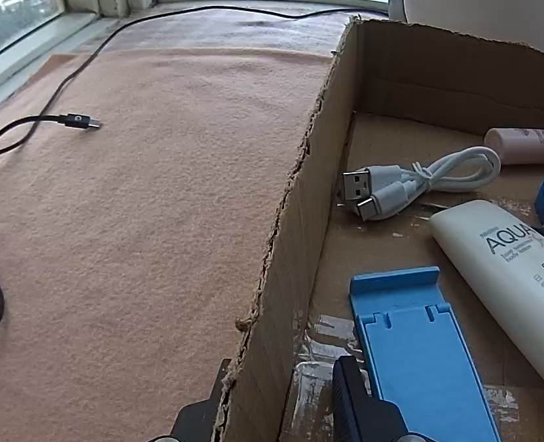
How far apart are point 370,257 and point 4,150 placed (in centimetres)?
24.8

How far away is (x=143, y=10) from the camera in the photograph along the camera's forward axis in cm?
45.2

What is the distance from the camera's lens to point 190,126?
0.790 ft

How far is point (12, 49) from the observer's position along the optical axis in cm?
35.0

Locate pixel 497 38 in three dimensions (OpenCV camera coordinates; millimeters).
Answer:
(190, -164, 285)

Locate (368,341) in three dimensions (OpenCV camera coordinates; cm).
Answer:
(3.2, 4.0, 12.8)

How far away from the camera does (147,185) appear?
0.204 metres

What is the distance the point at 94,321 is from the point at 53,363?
25mm

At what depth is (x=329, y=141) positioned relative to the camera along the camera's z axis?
0.152 metres

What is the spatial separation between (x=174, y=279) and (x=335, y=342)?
0.070 m

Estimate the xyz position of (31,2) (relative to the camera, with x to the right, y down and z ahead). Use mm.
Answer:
(-284, -266, 364)

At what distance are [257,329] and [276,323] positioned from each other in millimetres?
19

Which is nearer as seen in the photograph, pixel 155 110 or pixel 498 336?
pixel 498 336

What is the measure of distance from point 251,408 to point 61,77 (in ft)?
1.172

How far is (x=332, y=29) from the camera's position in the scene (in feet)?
1.216

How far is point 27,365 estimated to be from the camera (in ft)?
0.440

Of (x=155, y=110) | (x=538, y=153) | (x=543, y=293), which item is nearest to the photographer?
(x=543, y=293)

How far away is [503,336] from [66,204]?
216mm

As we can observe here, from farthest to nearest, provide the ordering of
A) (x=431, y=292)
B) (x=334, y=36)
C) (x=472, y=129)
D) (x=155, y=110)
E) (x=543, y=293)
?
(x=334, y=36)
(x=155, y=110)
(x=472, y=129)
(x=431, y=292)
(x=543, y=293)

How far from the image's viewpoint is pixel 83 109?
0.273 meters

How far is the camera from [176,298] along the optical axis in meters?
0.155

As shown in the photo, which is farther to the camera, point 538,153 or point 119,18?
point 119,18
